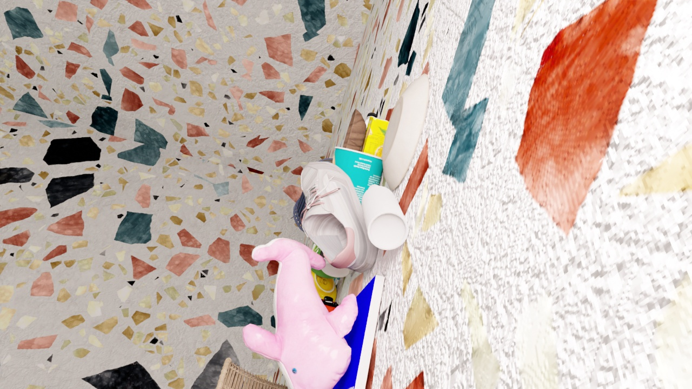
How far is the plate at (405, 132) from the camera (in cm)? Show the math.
Endpoints: (422, 74), (389, 189)
Actual size ≈ 19.0 cm
Size in the image = √((422 - 389)² + (189 - 74)²) = 120 px
Focal length ≈ 500 px
Depth = focal length · actual size / size in the image = 500 · 19.0 / 120 = 79.2 cm
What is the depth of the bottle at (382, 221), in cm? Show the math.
Endpoints: (377, 184), (391, 250)
Actual size ≈ 9.6 cm
Size in the image = √((391 - 377)² + (250 - 184)²) = 67 px
Depth = focal length · actual size / size in the image = 500 · 9.6 / 67 = 71.6 cm
